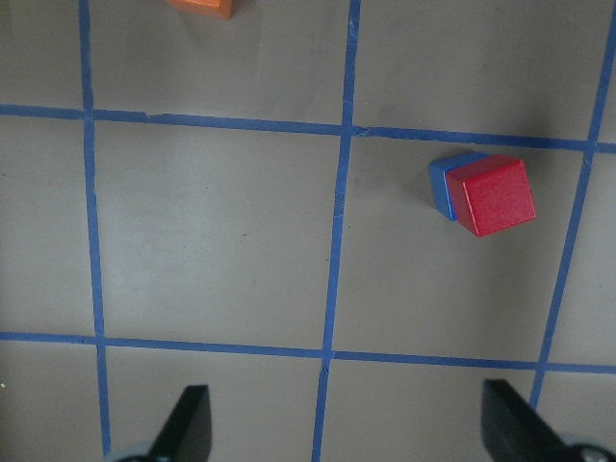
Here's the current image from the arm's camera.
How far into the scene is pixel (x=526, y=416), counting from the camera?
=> Somewhere near 4.7 in.
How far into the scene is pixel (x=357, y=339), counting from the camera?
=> Somewhere near 19.0 in.
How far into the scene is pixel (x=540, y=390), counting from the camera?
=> Somewhere near 19.6 in.
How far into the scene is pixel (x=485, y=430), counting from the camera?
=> Somewhere near 5.6 in.
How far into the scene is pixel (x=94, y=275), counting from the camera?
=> Somewhere near 18.3 in.
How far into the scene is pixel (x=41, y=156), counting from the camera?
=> Somewhere near 17.1 in.
